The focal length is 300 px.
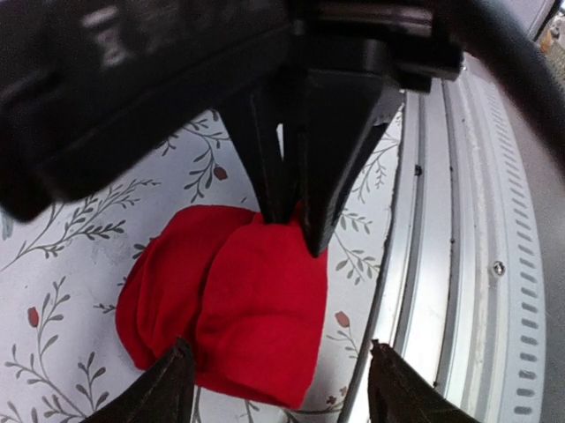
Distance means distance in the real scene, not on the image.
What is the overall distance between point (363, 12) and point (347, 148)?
0.040m

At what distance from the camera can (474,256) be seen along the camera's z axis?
158 millimetres

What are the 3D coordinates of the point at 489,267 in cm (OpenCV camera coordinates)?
(13.0, 3.7, 15.3)

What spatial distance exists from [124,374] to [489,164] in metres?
0.283

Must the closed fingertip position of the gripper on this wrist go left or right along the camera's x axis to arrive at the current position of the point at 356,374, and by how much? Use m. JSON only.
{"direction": "right", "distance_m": 0.034}

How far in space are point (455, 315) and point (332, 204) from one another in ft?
0.334

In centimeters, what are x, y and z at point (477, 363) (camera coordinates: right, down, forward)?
(10.4, 8.2, 12.0)

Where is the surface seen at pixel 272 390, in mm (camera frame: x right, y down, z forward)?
(-2, 60, 86)

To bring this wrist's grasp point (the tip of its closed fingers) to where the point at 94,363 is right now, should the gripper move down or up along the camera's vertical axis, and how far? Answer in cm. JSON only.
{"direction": "down", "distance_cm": 1.9}

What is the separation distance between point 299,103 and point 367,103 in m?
0.040

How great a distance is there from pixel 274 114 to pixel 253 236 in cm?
4.6

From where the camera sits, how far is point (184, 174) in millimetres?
168

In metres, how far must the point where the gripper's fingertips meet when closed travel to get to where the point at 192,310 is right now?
0.038

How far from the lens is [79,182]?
24 millimetres

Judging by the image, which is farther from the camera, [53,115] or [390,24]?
[390,24]

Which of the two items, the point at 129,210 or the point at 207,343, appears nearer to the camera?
the point at 207,343

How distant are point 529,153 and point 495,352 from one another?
0.708 feet

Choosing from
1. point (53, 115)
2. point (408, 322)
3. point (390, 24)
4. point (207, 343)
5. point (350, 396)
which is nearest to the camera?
point (53, 115)

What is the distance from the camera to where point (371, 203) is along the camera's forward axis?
0.562 feet

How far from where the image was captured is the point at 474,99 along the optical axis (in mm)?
265

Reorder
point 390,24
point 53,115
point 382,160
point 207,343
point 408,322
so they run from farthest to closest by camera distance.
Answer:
1. point 382,160
2. point 408,322
3. point 207,343
4. point 390,24
5. point 53,115

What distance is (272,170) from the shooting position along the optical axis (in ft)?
0.358

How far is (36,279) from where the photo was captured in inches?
4.74

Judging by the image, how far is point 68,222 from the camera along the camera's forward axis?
141 millimetres

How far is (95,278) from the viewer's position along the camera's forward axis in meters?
0.127

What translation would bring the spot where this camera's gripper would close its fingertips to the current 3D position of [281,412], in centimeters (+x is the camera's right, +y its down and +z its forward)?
(0.0, 3.4, 1.3)

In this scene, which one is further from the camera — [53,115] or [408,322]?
[408,322]
